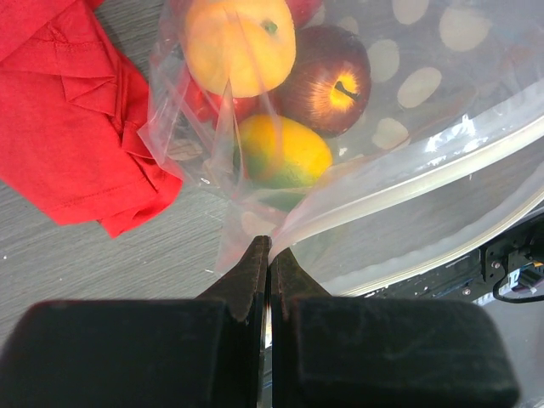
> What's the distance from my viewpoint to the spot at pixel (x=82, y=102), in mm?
~237 millimetres
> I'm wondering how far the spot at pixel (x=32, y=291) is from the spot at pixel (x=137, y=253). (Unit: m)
~0.095 metres
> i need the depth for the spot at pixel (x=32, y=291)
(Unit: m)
~0.294 metres
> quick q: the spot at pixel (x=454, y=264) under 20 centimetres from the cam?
no
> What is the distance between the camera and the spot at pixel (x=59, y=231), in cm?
~28.3 centimetres
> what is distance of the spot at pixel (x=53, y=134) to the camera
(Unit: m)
~0.239 metres
